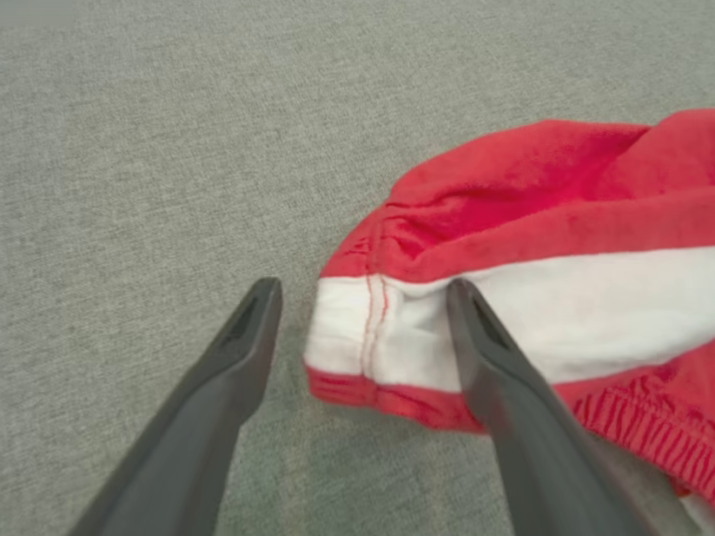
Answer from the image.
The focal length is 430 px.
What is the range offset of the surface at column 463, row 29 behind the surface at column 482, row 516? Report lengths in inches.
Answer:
Roughly 4.0 inches.
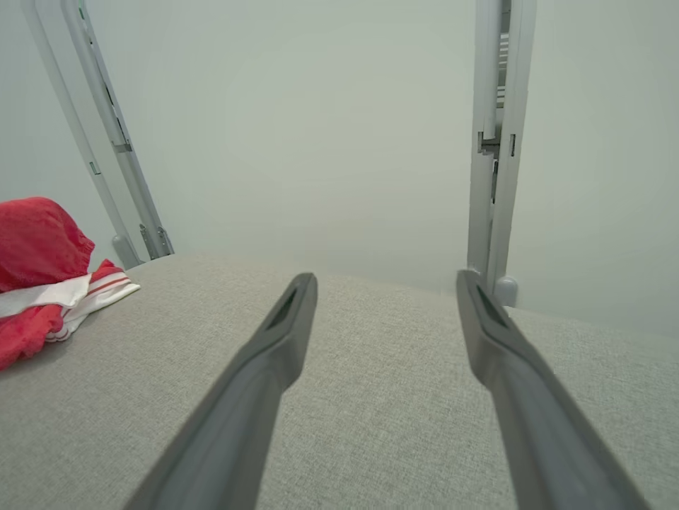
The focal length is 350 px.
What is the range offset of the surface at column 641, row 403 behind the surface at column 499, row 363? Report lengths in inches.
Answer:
Roughly 6.1 inches.
